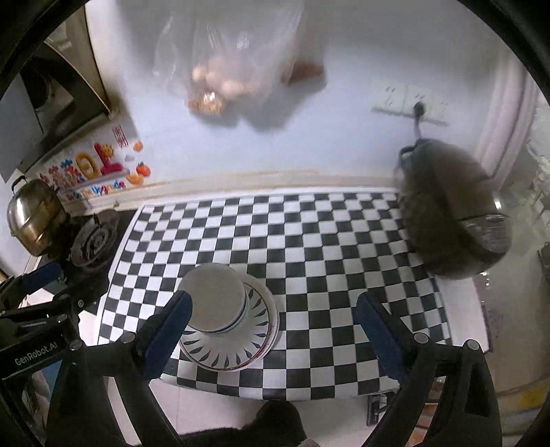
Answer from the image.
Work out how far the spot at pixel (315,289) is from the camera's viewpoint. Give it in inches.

16.6 in

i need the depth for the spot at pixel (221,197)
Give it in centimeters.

62.8 cm

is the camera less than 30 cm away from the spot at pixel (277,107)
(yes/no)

No

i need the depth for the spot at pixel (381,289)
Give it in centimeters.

40.1 cm

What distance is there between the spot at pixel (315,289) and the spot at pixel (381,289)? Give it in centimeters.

14.7 cm

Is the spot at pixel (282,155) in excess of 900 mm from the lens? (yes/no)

No

